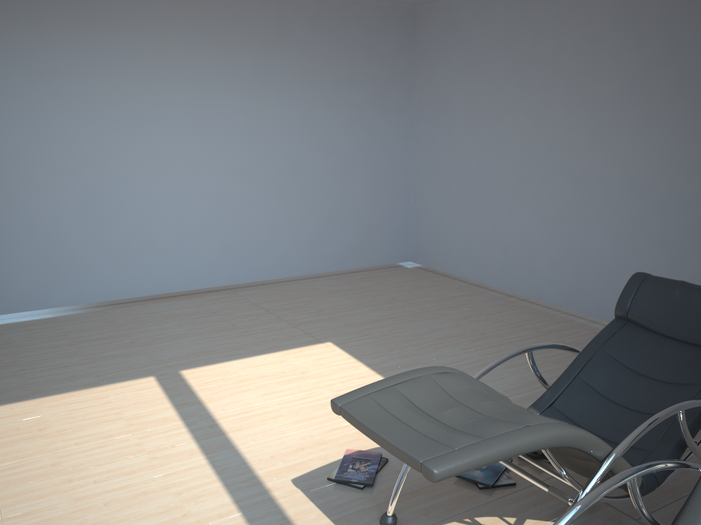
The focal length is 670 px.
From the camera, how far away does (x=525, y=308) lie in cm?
623

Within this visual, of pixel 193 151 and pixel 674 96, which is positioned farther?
pixel 193 151

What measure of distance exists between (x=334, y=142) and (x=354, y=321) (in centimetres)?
226

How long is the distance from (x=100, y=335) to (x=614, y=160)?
4.40m

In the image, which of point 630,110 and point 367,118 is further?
point 367,118

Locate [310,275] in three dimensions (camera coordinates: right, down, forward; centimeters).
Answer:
(-44, 14, 729)

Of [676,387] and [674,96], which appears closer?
[676,387]

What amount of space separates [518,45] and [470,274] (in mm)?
2351

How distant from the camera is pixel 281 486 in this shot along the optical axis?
320 centimetres

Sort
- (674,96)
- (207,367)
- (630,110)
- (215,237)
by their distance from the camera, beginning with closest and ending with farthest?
(207,367) → (674,96) → (630,110) → (215,237)

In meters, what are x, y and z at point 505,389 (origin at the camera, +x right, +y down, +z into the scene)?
(1.01, 0.83, 4.38)

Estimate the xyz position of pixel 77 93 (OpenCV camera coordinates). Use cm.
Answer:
(-233, -144, 568)

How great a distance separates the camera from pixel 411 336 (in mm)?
5419

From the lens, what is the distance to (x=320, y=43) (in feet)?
22.4

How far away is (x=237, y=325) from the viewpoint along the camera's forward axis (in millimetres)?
5626

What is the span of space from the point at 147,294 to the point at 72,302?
678 millimetres

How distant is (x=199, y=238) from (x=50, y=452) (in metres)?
3.28

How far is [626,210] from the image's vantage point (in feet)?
18.0

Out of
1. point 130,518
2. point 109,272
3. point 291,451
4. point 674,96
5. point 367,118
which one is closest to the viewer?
point 130,518

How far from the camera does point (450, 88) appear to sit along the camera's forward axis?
7.08m

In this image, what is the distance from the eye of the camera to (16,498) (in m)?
3.06

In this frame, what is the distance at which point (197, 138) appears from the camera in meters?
6.32

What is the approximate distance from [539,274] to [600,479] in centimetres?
411
